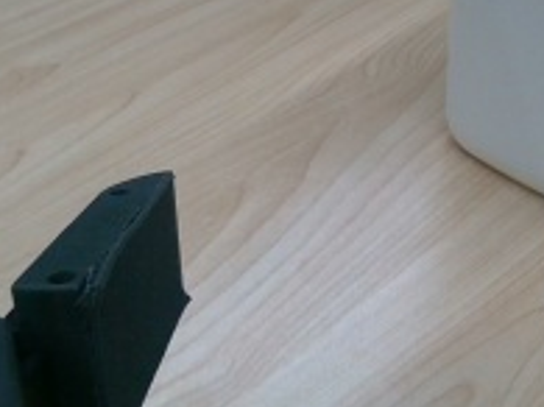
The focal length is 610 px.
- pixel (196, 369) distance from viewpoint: 21.0 cm
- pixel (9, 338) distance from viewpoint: 7.2 cm
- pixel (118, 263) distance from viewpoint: 8.1 cm
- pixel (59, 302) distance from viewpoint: 7.3 cm
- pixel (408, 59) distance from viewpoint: 32.1 cm
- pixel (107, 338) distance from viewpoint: 7.7 cm
